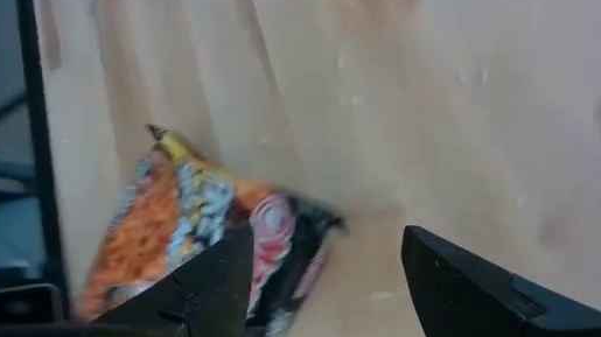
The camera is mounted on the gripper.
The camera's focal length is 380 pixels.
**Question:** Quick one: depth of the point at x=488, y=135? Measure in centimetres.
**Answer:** 17.4cm

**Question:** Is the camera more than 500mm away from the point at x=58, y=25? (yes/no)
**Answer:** no

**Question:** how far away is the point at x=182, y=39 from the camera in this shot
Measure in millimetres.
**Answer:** 256mm

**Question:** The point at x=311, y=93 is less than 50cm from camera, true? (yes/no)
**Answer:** yes

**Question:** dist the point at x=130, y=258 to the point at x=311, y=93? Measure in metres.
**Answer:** 0.130m

